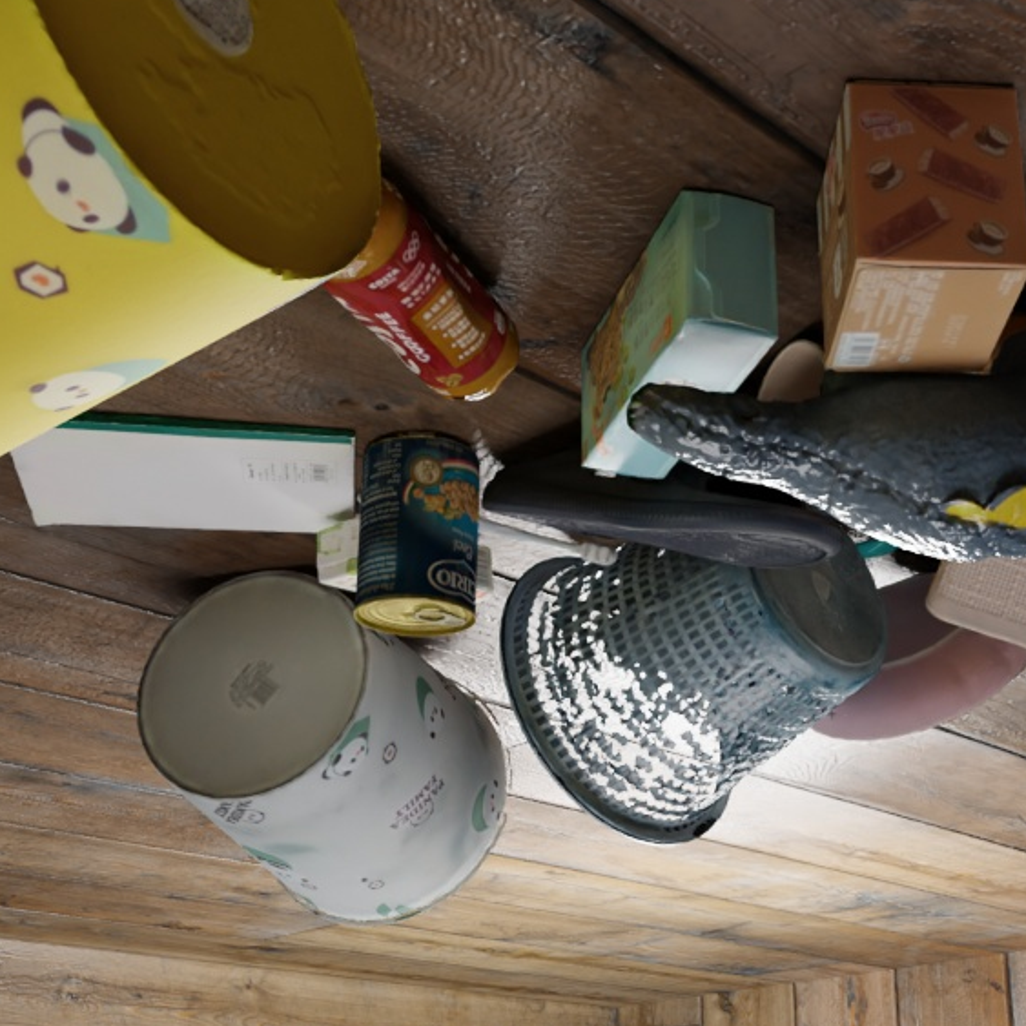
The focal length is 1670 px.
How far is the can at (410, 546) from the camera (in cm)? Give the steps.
Opposite edges: (420, 431), (416, 637)
Physical size ≈ 13.0 cm
Size in the image = √((420 − 416)² + (637 − 431)²) = 206 px
Distance from the camera = focal length × physical size / size in the image = 1670 × 13.0 / 206 = 105.4 cm
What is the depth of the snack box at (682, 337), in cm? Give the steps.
Opposite edges: (764, 205), (599, 473)
Physical size ≈ 16.3 cm
Size in the image = √((764 − 599)² + (473 − 205)²) = 315 px
Distance from the camera = focal length × physical size / size in the image = 1670 × 16.3 / 315 = 86.4 cm
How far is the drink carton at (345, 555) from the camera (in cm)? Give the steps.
Opposite edges: (316, 551), (492, 560)
Physical size ≈ 12.3 cm
Size in the image = √((492 − 316)² + (560 − 551)²) = 176 px
Distance from the camera = focal length × physical size / size in the image = 1670 × 12.3 / 176 = 116.7 cm
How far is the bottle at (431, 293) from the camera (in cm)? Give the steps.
Opposite edges: (368, 240), (509, 376)
Physical size ≈ 9.5 cm
Size in the image = √((509 − 368)² + (376 − 240)²) = 196 px
Distance from the camera = focal length × physical size / size in the image = 1670 × 9.5 / 196 = 80.9 cm
